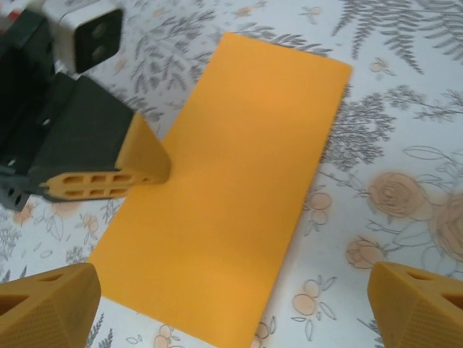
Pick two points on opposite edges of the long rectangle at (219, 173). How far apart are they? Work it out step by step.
Actual span ~ 20.5 cm
Opposite edges: (162, 321), (270, 44)
Apparent span = sqrt((270 - 162)**2 + (321 - 44)**2) = 297 px
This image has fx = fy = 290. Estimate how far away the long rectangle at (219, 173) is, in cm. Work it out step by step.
Distance from the camera = focal length * actual span / apparent span = 290 * 20.5 / 297 = 20.0 cm
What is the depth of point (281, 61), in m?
0.213
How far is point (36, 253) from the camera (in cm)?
24.0
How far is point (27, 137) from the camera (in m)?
0.135
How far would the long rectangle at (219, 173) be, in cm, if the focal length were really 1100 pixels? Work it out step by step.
Distance from the camera = focal length * actual span / apparent span = 1100 * 20.5 / 297 = 75.9 cm
